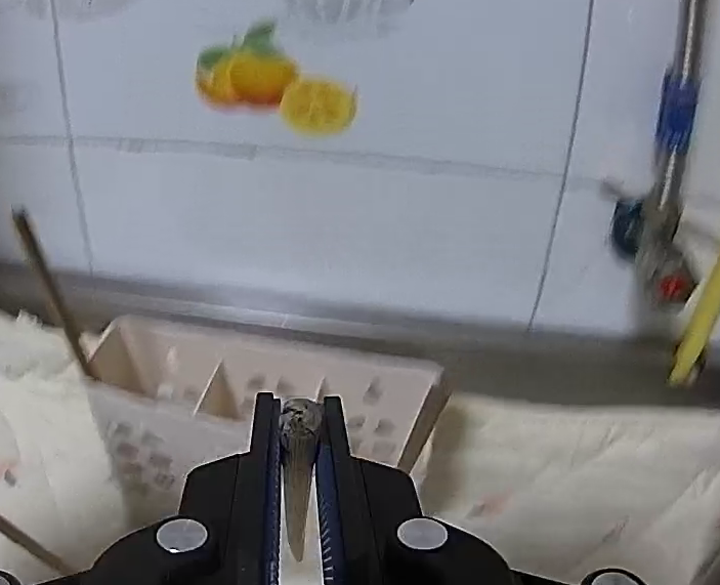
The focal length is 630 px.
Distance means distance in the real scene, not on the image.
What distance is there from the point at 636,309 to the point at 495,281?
0.108 m

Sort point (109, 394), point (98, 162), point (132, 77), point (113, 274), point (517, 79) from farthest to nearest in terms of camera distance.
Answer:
1. point (113, 274)
2. point (98, 162)
3. point (132, 77)
4. point (517, 79)
5. point (109, 394)

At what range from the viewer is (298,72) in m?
0.355

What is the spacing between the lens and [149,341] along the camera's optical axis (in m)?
0.367

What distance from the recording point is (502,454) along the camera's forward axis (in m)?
0.441

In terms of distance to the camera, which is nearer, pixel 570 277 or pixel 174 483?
pixel 174 483

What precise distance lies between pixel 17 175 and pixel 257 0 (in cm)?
23.1

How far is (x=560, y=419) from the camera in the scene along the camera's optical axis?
0.435 meters

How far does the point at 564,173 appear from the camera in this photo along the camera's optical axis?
1.214 feet

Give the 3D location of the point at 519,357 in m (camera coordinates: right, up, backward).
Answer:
(0.110, -0.045, -0.424)

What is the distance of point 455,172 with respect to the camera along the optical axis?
380 mm

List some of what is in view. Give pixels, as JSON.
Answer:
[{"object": "basket", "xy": [277, 381]}]

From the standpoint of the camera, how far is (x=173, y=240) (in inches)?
17.05

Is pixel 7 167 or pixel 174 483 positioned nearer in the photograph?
pixel 174 483

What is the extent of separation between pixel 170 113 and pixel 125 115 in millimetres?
33

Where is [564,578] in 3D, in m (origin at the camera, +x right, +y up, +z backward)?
(0.144, -0.195, -0.387)

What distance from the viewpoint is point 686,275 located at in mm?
316

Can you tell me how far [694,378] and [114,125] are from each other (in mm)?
447
